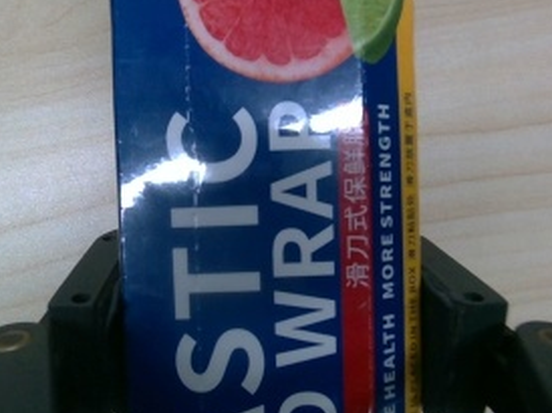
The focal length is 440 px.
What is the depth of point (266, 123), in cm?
7.1
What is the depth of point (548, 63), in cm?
13.0
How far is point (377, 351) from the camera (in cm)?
7.3
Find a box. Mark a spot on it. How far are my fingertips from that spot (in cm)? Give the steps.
Where the fingertips would meet: at (253, 259), depth ≈ 11.4 cm
Box: at (266, 121), depth ≈ 7.1 cm
Forward = object depth - fingertip depth = 7.1 - 11.4 = -4.3 cm
Right of the fingertips ≈ -0.1 cm
Down from the fingertips ≈ -2.5 cm
Distance = √(forward² + right² + down²) = √((-4.3)² + (-0.1)² + (-2.5)²) = 5.0 cm
